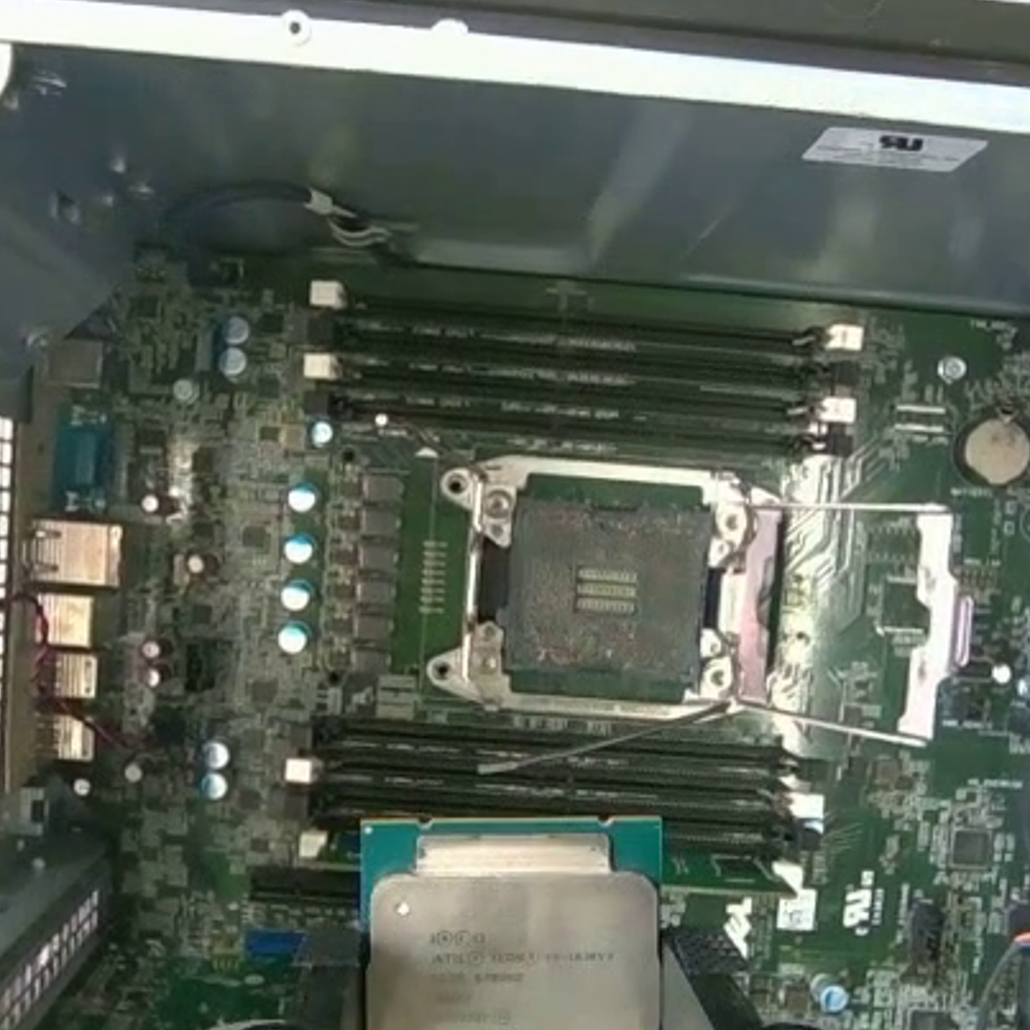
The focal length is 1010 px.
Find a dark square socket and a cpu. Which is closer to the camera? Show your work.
Dark square socket: pixel (607, 589), depth ≈ 30.5 cm
Cpu: pixel (507, 1000), depth ≈ 14.4 cm
Compare the depths: 14.4 < 30.5
Closer to the camera: cpu
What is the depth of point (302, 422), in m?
0.302
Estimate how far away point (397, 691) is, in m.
0.308
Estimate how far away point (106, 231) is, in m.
0.239
